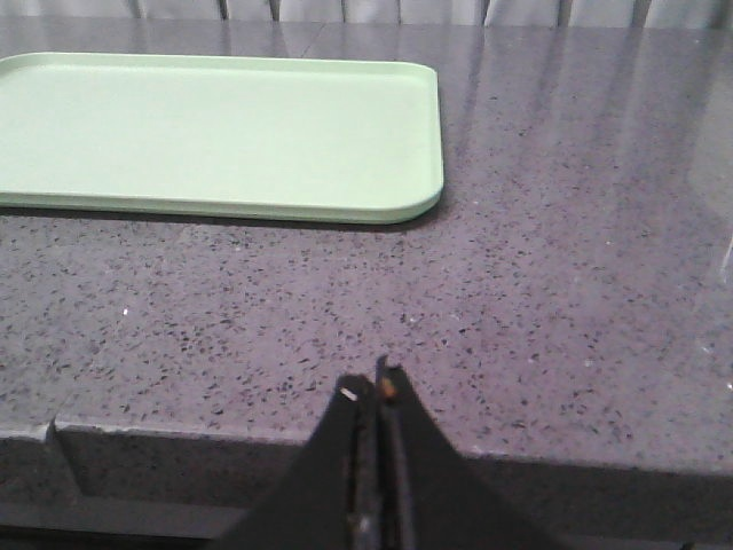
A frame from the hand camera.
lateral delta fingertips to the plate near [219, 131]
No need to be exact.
left by 0.10 meters

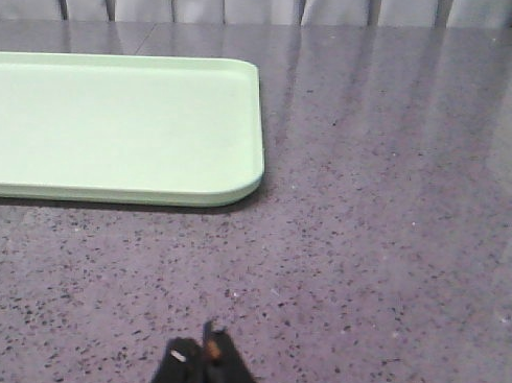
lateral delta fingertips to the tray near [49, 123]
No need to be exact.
left by 0.11 meters

